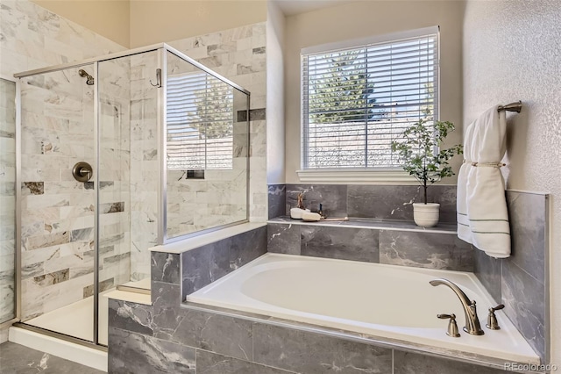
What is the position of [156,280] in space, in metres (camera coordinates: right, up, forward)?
(-0.67, -0.50, 1.60)

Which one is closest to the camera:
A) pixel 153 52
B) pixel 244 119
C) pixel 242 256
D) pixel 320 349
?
pixel 320 349

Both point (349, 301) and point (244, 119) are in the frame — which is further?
point (244, 119)

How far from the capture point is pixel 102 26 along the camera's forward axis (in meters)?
2.68

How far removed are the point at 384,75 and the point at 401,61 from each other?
0.55 feet

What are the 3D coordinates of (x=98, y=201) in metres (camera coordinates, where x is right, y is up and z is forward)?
(-1.37, -0.11, 2.22)

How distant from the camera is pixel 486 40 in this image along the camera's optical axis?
5.40 ft

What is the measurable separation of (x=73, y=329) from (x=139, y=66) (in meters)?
1.92

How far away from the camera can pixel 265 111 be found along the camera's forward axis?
8.25 feet

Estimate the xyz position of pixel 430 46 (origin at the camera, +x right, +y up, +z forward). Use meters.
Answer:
(1.24, 1.15, 2.43)

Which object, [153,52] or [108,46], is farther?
[108,46]

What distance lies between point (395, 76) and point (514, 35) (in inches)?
51.2

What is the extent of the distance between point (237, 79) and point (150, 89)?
730 mm

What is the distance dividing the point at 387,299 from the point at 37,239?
2.53 metres

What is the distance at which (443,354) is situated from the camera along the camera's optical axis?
1.09m

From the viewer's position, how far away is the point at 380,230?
2131 millimetres

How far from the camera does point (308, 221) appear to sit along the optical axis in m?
2.46

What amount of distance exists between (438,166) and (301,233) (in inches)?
47.7

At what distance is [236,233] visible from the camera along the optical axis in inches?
81.4

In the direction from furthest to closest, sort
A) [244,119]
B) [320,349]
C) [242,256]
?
1. [244,119]
2. [242,256]
3. [320,349]

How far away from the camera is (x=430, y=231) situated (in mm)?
2029

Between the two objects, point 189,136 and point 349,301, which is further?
point 189,136

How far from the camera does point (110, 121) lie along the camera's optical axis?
2498 millimetres
